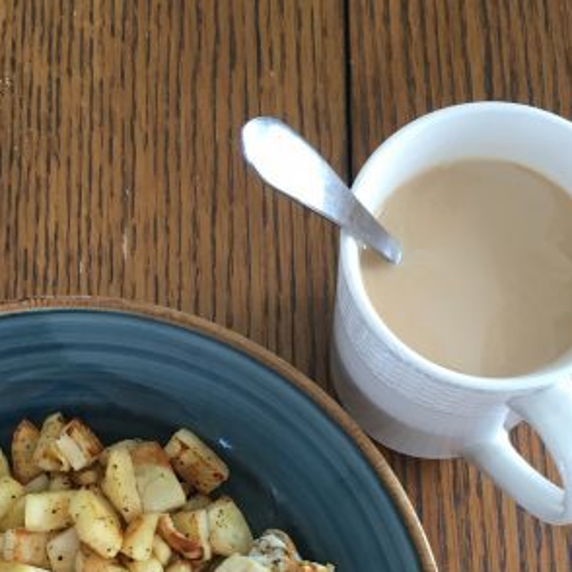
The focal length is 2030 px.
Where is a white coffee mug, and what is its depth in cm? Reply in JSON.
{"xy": [500, 401], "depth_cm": 59.6}
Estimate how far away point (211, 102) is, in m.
0.698
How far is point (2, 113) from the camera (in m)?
0.698
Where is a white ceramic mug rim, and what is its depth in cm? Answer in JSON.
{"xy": [547, 370], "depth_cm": 59.1}
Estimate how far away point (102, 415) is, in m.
0.645
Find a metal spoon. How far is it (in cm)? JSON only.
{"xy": [312, 181], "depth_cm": 59.4}
